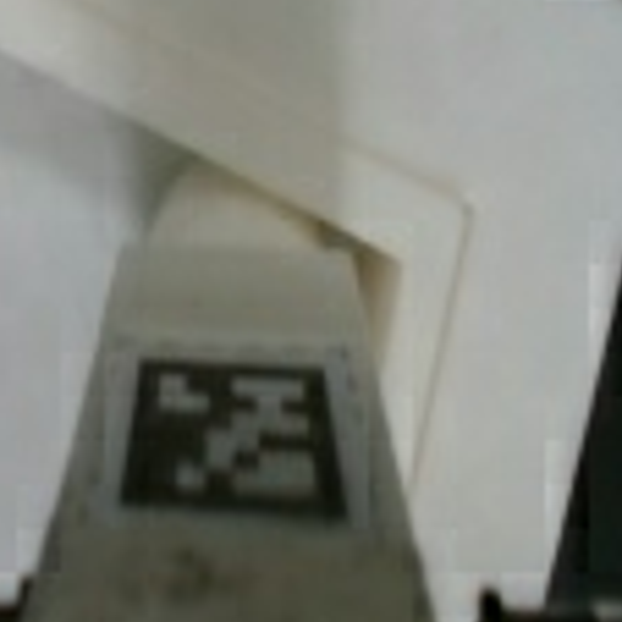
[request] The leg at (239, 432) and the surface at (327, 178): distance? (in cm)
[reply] approximately 4.7 cm
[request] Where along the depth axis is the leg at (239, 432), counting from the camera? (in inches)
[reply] approximately 3.1 in
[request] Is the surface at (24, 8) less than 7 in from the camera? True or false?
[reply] true
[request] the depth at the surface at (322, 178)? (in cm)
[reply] approximately 12.2 cm
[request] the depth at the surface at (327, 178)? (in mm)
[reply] approximately 122 mm
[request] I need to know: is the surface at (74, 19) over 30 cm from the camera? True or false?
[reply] false
